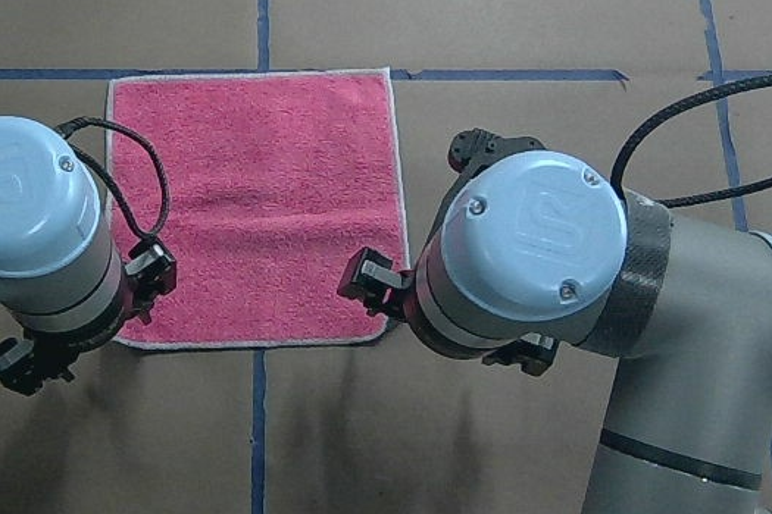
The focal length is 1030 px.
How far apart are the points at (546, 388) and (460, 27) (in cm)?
32.6
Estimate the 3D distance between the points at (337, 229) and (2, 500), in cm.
33.1
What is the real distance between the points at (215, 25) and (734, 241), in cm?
53.7
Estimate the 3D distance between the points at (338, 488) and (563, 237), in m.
0.386
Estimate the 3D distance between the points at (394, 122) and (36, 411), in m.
0.378
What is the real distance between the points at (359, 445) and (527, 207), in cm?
38.1
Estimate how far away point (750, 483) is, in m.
0.472
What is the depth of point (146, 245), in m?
0.712
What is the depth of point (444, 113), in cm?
88.9
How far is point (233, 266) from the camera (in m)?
0.831
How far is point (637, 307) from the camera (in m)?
0.474
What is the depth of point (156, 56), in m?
0.900
